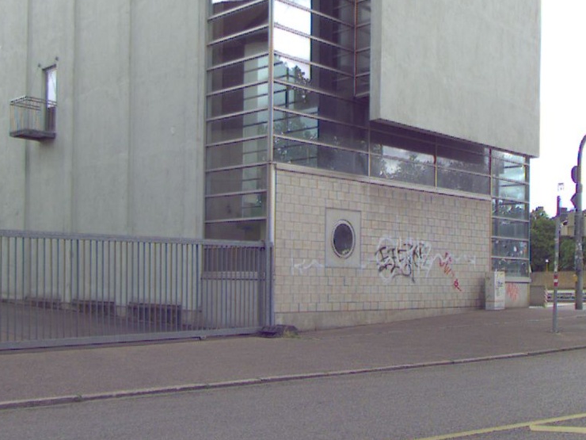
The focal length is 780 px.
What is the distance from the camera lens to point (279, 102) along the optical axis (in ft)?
59.8

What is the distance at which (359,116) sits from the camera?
2032 cm

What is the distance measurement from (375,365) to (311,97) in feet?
32.0

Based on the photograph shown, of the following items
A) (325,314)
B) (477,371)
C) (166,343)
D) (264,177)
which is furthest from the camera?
(325,314)

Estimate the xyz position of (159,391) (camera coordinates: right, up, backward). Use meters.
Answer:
(-1.64, -2.03, -9.46)

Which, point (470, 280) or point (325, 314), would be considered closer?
point (325, 314)

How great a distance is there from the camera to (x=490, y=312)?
66.3 ft

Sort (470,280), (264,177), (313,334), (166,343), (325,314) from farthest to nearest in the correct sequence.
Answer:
(470,280) → (325,314) → (264,177) → (313,334) → (166,343)

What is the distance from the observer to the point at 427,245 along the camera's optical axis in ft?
72.4

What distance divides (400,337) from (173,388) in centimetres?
683

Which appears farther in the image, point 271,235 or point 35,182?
point 35,182

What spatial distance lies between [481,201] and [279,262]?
8988 mm

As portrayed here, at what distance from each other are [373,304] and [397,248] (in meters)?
1.78

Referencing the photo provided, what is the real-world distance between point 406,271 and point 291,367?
10583 millimetres

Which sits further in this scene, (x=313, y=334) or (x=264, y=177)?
(x=264, y=177)

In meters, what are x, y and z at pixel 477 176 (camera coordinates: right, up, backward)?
(5.67, 1.27, -24.13)

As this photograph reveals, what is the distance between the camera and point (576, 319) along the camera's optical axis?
61.1 ft

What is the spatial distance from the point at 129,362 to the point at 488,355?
5.90 m

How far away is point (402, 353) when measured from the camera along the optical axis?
1319cm

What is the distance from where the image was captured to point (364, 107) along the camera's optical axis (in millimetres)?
18824

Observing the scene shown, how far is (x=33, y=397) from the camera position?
8993 millimetres

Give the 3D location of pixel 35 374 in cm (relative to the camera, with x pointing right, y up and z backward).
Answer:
(-343, -197, -1022)

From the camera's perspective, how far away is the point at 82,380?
9.97 m
